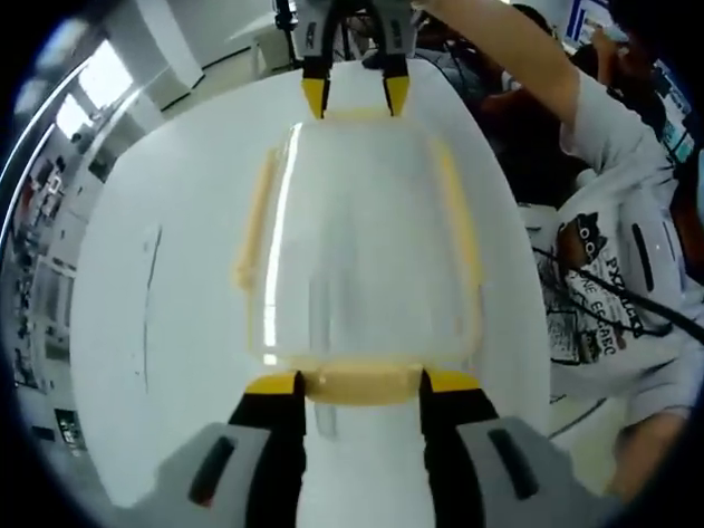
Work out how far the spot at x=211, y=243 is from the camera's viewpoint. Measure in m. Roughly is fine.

~0.29 m.

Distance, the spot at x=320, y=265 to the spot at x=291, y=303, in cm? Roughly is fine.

~4 cm.

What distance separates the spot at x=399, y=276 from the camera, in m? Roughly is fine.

~0.18 m.

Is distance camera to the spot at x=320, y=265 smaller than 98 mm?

No.

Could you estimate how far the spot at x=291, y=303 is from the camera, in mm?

~175 mm.

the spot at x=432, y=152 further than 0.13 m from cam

Yes.

